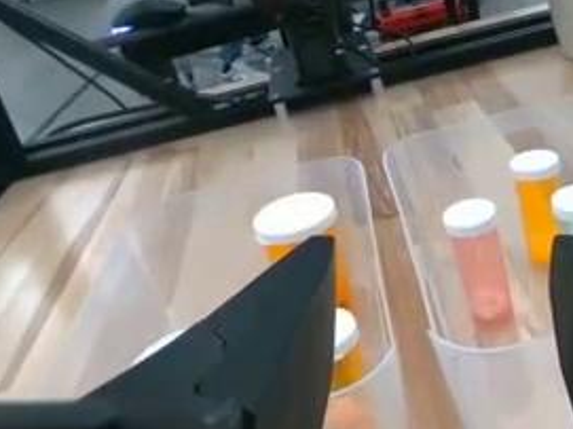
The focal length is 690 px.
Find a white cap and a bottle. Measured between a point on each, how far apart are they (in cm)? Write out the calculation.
White cap: at (472, 216), depth ≈ 35.4 cm
Bottle: at (533, 165), depth ≈ 38.1 cm
Offset in the image plane ≈ 4.6 cm
Depth offset = 38.1 − 35.4 = 2.7 cm
Straight-line distance = √(offset in the image plane² + depth offset²) = √(4.6² + 2.7²) = 5.3 cm
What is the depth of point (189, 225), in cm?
51.7
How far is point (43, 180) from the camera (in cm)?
70.3
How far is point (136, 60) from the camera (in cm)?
71.7
